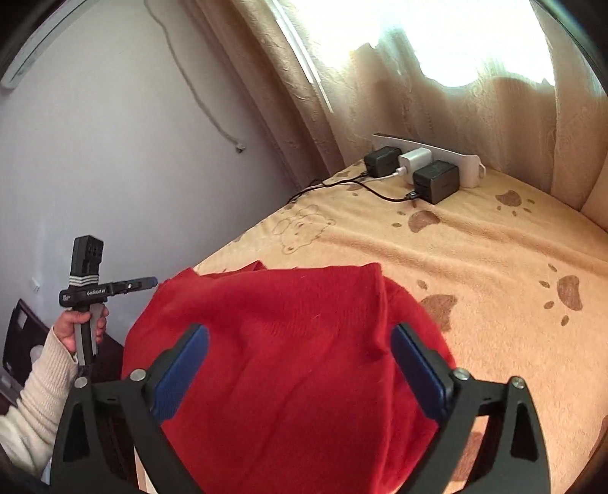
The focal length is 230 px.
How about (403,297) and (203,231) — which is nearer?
(403,297)

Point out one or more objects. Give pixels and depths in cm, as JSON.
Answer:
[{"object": "white power strip", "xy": [467, 160], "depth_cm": 23.4}, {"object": "blanket", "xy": [475, 258], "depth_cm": 18.4}, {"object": "curtains", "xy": [380, 76], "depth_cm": 36.1}, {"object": "sweater", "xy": [285, 304], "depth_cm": 21.5}]

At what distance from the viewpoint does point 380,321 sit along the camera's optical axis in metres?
0.17

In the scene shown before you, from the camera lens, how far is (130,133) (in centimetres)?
69.3

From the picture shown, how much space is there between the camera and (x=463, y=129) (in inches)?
10.13

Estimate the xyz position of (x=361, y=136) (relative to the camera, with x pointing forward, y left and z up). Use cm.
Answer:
(47.0, -14.2, 27.9)

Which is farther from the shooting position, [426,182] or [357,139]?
[357,139]

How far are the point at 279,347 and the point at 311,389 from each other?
5.5 centimetres

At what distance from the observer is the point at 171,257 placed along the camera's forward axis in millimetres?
1026

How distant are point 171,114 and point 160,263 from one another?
2.303 feet

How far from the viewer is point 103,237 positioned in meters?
0.84

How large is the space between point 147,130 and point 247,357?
1.02 meters

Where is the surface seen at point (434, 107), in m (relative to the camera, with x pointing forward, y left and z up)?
(0.286, -0.231, 0.257)

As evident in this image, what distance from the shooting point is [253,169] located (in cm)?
96.6

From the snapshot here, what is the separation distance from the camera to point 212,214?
100.3 centimetres

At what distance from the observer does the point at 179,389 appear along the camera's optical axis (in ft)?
0.24

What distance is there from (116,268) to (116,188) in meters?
0.41

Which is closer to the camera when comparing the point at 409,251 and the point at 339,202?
the point at 409,251
